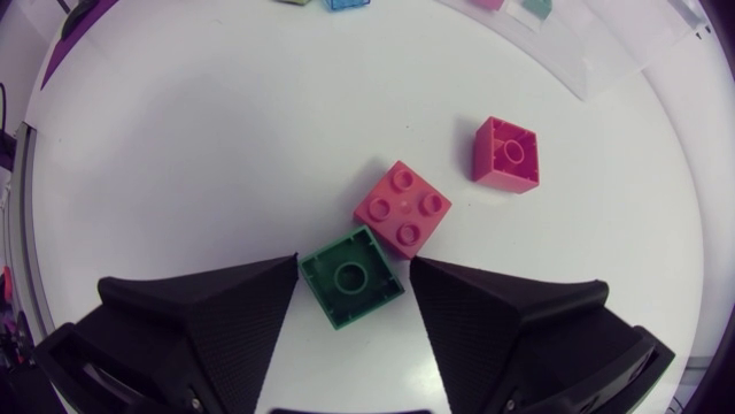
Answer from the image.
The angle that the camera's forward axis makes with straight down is 13 deg.
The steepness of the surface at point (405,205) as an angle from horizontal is 0 deg.
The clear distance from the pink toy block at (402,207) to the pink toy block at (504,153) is 25 millimetres.
